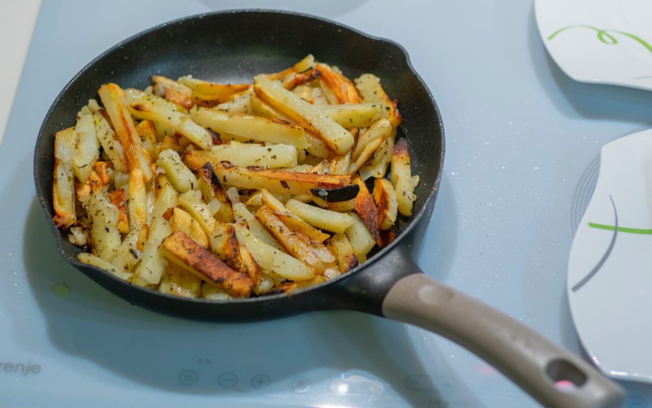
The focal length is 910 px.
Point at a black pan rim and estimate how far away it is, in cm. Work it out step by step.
Position in the image: (270, 296)
Opposite edges: (35, 176), (443, 143)
Apparent size = √((443 - 35)² + (176 - 143)²) = 409 px
True size ≈ 25.0 cm
Depth = focal length · true size / apparent size = 910 · 25.0 / 409 = 55.6 cm
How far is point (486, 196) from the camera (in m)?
0.651
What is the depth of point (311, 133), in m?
0.622
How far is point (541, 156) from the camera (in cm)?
67.6
